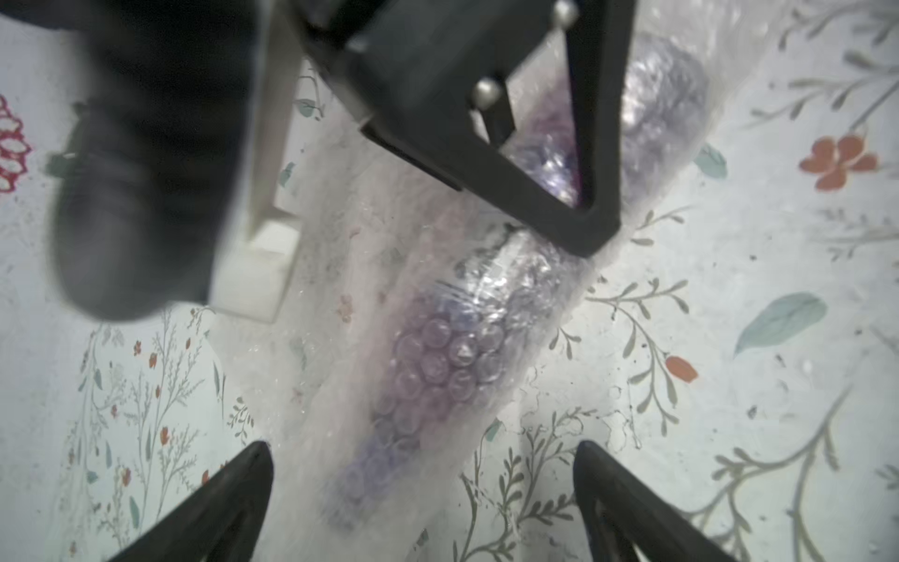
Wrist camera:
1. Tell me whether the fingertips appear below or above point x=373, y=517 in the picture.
Above.
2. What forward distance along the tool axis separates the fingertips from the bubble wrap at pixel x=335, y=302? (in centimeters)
11.4 centimeters.
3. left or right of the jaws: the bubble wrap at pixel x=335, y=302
Left.
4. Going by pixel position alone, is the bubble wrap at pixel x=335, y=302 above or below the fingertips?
Above.
